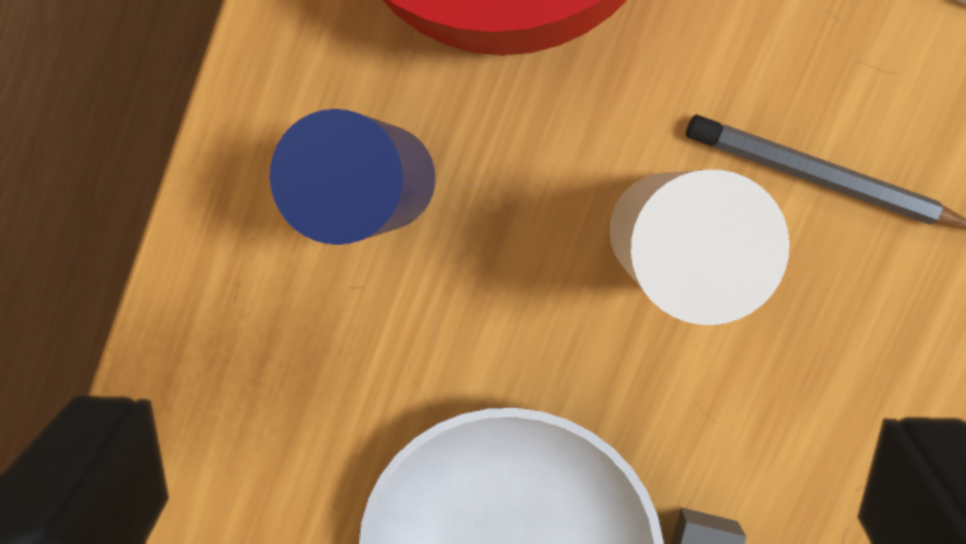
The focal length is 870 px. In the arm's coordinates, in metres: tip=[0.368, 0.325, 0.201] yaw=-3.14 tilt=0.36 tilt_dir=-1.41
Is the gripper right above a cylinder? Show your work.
Cylinder: at (701, 244)
Going straight down, the gripper lands at: (536, 278)
Gap right in the image ≈ 0.042 m
Gap up in the image ≈ 0.020 m
Image right, in the arm's axes = (cos(yaw), sin(yaw)) = (cos(-3.14), sin(-3.14)) = (-1.000, -0.002)
Image up, in the arm's axes = (-sin(yaw), cos(yaw)) = (0.002, -1.000)
Move = gap right * image right + gap up * image up = 0.042 * (-1.000, -0.002) + 0.020 * (0.002, -1.000) = (-0.042, -0.020) m
Target = tip + move = (0.368, 0.325) + (-0.042, -0.020) = (0.326, 0.305) m
Distance to move = sqrt((-0.042)^2 + (-0.020)^2) = 0.047 m
Lined up (within 0.02 m)? 0.047 >= 0.02, so no
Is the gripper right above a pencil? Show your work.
Pencil: at (821, 173)
Going straight down, the gripper lands at: (536, 278)
Gap right in the image ≈ 0.092 m
Gap up in the image ≈ 0.039 m
Image right, in the arm's axes = (cos(yaw), sin(yaw)) = (cos(-3.14), sin(-3.14)) = (-1.000, -0.002)
Image up, in the arm's axes = (-sin(yaw), cos(yaw)) = (0.002, -1.000)
Move = gap right * image right + gap up * image up = 0.092 * (-1.000, -0.002) + 0.039 * (0.002, -1.000) = (-0.092, -0.039) m
Target = tip + move = (0.368, 0.325) + (-0.092, -0.039) = (0.276, 0.286) m
Distance to move = sqrt((-0.092)^2 + (-0.039)^2) = 0.100 m
Lined up (within 0.02 m)? 0.100 >= 0.02, so no
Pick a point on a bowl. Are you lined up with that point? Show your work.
Bowl: at (509, 487)
Going straight down, the gripper lands at: (536, 278)
Gap right in the image ≈ -0.007 m
Gap up in the image ≈ -0.073 m
Image right, in the arm's axes = (cos(yaw), sin(yaw)) = (cos(-3.14), sin(-3.14)) = (-1.000, -0.002)
Image up, in the arm's axes = (-sin(yaw), cos(yaw)) = (0.002, -1.000)
Move = gap right * image right + gap up * image up = -0.007 * (-1.000, -0.002) + (-0.073) * (0.002, -1.000) = (0.007, 0.073) m
Target = tip + move = (0.368, 0.325) + (0.007, 0.073) = (0.375, 0.398) m
Distance to move = sqrt(0.007^2 + 0.073^2) = 0.073 m
Lined up (within 0.02 m)? 0.073 >= 0.02, so no
